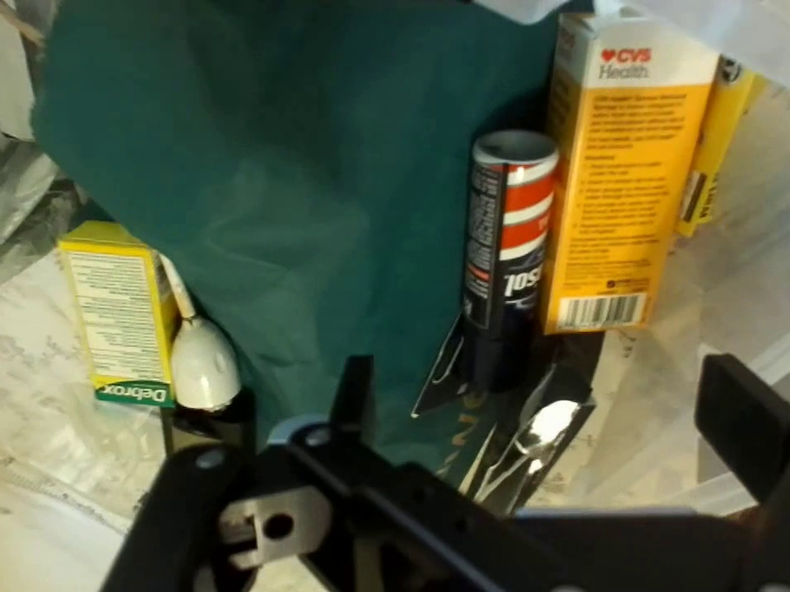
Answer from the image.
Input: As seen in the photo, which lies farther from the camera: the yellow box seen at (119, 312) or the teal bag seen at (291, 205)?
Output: The yellow box.
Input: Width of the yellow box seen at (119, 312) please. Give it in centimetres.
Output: 5.2 centimetres.
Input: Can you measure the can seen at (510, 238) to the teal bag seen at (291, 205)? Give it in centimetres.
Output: 9.6 centimetres.
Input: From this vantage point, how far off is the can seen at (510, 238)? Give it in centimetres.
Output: 25.7 centimetres.
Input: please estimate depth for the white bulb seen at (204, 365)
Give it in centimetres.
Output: 32.5 centimetres.
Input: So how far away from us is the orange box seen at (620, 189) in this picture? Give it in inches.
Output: 9.7 inches.
